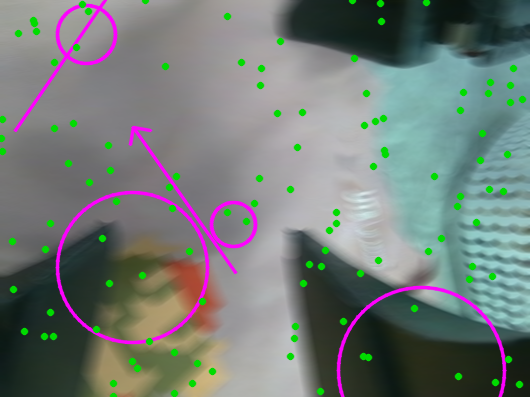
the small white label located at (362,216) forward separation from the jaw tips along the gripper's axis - 7.1 cm
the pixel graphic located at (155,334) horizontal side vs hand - left
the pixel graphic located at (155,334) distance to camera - 18.1 cm
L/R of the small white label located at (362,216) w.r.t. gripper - right
